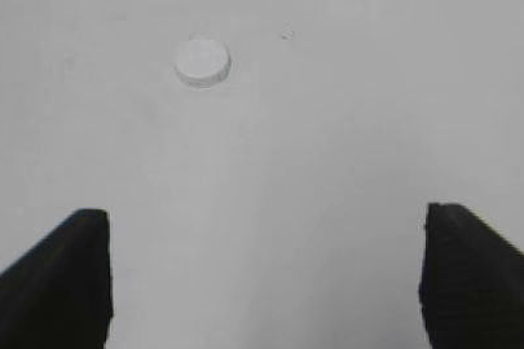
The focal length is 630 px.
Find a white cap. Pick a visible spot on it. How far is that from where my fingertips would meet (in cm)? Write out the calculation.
Where the fingertips would meet: pixel (268, 254), depth: about 12.1 cm
White cap: pixel (201, 60), depth: about 45.6 cm
Ahead = object depth - fingertip depth = 45.6 - 12.1 = 33.5 cm
Right of the fingertips: about -5.2 cm
Down from the fingertips: about -6.9 cm
Total distance = sqrt(ahead^2 + right^2 + down^2) = sqrt(33.5^2 + (-5.2)^2 + (-6.9)^2) = 34.6 cm
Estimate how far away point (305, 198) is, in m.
0.392
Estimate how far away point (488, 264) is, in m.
0.094
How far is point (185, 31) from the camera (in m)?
0.481
